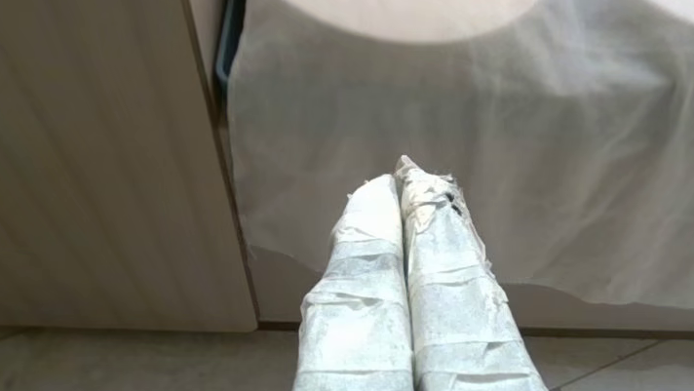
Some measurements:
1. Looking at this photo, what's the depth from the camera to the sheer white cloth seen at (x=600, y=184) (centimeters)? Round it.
50 cm
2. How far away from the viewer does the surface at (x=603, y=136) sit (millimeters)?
460 mm
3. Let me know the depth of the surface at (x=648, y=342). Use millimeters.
806 mm
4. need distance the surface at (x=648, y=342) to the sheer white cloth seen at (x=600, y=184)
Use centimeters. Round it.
41 cm
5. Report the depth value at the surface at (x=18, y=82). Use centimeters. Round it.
41 cm
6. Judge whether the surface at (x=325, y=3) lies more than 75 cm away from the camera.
no
